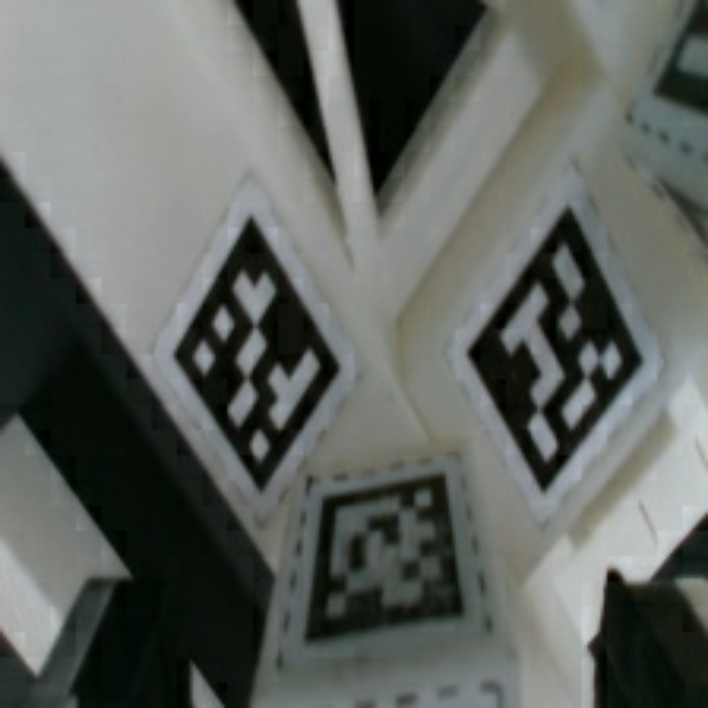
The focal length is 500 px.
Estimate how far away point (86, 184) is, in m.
0.08
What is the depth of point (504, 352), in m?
0.08
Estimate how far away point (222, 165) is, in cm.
7.4
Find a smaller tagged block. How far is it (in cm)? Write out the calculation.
Position in the image: (384, 595)
Opposite edges: (279, 581), (494, 581)
Apparent size = 494 − 279 = 215 px
Real size ≈ 2.8 cm
Depth = focal length × real size ÷ apparent size = 500 × 2.8 ÷ 215 = 6.5 cm
